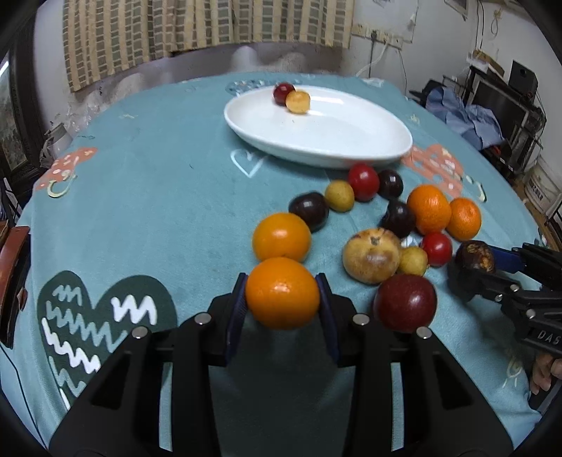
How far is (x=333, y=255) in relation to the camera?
15.1 cm

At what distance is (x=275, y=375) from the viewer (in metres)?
0.10

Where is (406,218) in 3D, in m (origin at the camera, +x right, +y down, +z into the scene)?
(0.101, -0.004, 0.152)

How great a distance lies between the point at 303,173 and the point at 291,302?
0.15 m

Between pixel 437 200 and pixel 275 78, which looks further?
pixel 275 78

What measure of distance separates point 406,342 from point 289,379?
0.07 metres

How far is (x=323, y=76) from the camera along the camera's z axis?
0.53 meters

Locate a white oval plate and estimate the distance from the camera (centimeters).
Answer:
(334, 140), 25.8 centimeters

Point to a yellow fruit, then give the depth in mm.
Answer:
(298, 102), 291 mm

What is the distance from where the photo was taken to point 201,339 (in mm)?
67

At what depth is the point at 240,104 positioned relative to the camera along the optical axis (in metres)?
0.28

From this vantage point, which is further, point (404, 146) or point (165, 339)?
point (404, 146)

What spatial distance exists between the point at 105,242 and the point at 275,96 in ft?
1.04

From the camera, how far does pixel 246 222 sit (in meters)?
0.17

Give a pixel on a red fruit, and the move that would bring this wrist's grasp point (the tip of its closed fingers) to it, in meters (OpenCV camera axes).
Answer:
(281,91), offset (0.002, -0.247, 0.171)

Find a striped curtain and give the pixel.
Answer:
[197,31]

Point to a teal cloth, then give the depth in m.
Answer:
(158, 183), 0.194 m

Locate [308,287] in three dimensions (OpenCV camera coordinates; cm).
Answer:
(1.3, 3.0, 9.8)

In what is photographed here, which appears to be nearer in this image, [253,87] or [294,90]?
[294,90]

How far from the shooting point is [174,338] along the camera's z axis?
0.07 meters

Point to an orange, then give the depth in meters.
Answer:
(281,292), 0.093 meters

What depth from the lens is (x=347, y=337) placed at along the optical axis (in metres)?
0.07

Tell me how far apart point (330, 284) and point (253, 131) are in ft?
0.69
